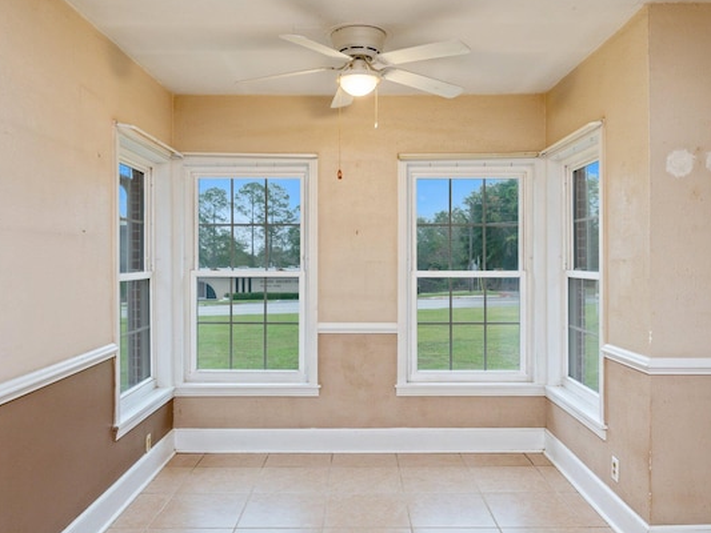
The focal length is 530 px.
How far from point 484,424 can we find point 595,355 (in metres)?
0.98

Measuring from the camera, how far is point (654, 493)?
2528 millimetres

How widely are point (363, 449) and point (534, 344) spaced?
4.82ft

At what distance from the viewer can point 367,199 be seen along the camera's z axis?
3.86 metres

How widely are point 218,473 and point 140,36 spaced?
8.80ft

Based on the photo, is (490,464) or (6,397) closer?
(6,397)

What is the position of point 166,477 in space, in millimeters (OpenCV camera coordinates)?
(-1221, 1362, 3438)

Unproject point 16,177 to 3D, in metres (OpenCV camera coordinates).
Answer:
(-1.32, -0.35, 2.07)

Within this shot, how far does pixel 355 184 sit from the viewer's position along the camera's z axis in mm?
3854

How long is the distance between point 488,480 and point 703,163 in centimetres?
220

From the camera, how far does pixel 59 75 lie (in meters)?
2.39

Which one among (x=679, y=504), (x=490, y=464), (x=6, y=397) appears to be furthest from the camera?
(x=490, y=464)

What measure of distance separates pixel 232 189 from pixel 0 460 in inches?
93.9

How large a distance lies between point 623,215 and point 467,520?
5.98 ft

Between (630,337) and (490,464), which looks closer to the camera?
(630,337)

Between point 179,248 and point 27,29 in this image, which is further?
point 179,248

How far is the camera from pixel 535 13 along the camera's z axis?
2601 mm

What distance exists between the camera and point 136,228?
3587mm

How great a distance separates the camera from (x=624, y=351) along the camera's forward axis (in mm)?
2744

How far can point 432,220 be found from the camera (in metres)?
3.99

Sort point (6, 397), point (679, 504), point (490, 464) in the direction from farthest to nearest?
point (490, 464), point (679, 504), point (6, 397)

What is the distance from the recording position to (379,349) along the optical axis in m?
3.87

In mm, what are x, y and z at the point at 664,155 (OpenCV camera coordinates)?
(1455, -524, 2509)
